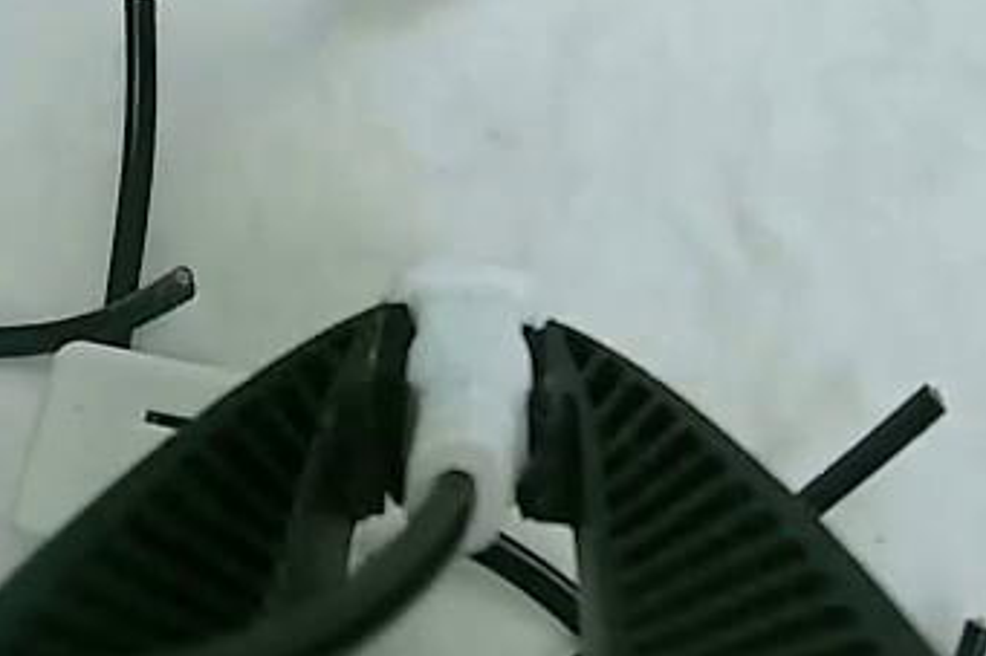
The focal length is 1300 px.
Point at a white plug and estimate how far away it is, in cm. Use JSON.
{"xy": [464, 423], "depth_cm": 12.0}
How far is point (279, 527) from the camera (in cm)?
10.5
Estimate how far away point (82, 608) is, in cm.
9.2
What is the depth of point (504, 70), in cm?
21.2
